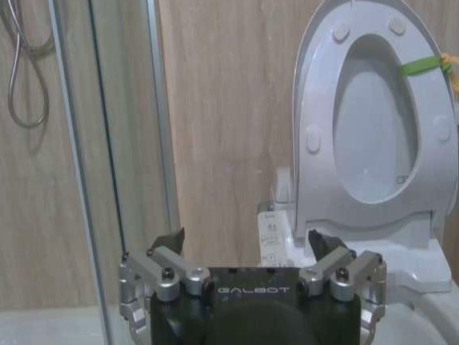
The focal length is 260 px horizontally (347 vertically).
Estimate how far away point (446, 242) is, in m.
1.040
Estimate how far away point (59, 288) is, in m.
1.060
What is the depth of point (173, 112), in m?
0.972
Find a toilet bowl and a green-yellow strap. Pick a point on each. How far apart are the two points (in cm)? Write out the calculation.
Toilet bowl: at (372, 184), depth ≈ 68.8 cm
Green-yellow strap: at (420, 66), depth ≈ 58.9 cm
Offset in the image plane ≈ 21.9 cm
Depth offset = 68.8 - 58.9 = 9.9 cm
Total distance = √(offset in the image plane² + depth offset²) = √(21.9² + 9.9²) = 24.0 cm
